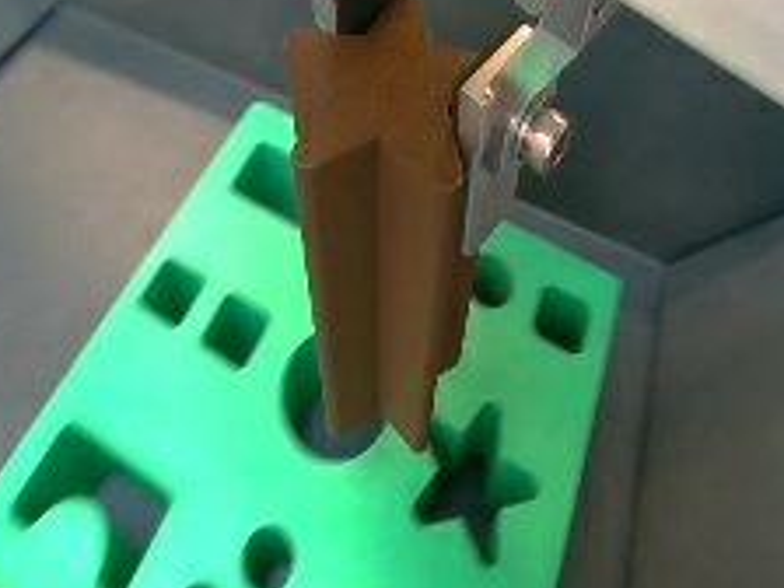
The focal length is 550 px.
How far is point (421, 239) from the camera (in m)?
0.121
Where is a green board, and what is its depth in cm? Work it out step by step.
Location: (169, 523)
Edge pixels: (83, 354), (554, 586)
Size in pixels = sqrt((554 - 83)^2 + (586 - 354)^2) = 525 px
Actual size ≈ 22.9 cm
Depth = focal length * actual size / size in pixels = 550 * 22.9 / 525 = 24.0 cm
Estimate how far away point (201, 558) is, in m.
0.223
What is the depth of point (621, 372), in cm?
32.1
